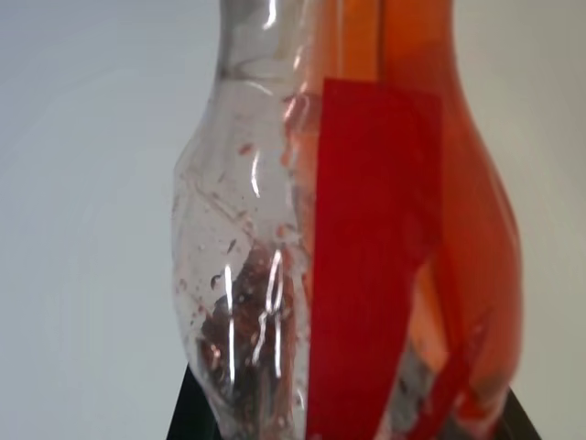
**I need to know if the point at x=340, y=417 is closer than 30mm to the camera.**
no

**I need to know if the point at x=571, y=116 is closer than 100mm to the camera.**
no

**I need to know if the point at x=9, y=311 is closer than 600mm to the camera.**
yes

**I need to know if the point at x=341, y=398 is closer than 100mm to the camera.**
yes

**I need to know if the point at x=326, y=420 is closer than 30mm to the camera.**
no

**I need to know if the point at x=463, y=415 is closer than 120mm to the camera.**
yes

